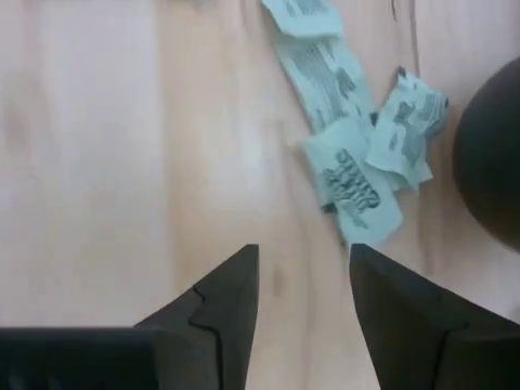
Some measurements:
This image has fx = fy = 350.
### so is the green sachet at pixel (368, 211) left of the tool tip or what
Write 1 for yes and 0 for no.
0

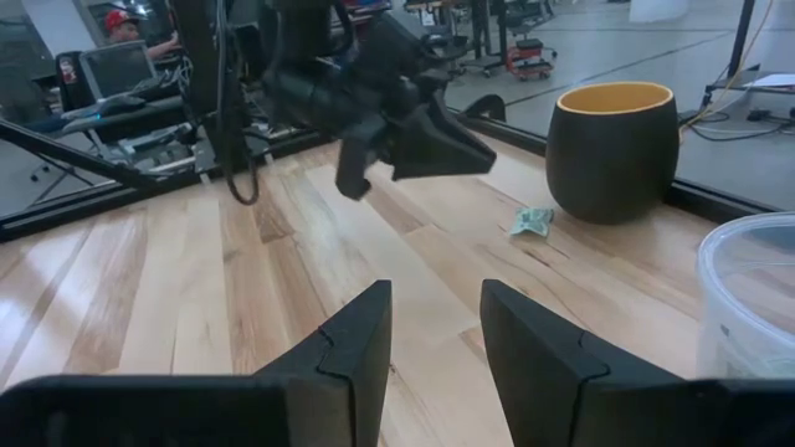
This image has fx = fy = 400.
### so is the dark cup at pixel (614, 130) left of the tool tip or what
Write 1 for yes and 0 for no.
0

